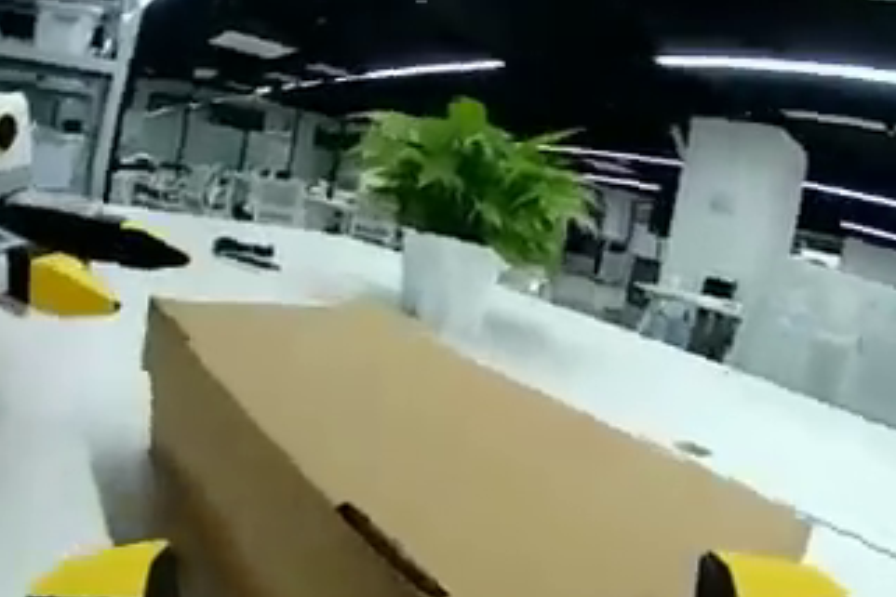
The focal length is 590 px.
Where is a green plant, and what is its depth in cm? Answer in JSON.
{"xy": [456, 177], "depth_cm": 79.7}
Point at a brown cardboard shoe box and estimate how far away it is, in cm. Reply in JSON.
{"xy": [456, 559], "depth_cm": 12.6}
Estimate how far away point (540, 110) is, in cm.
526.0
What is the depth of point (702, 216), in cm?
449.9
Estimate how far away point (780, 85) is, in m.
3.640
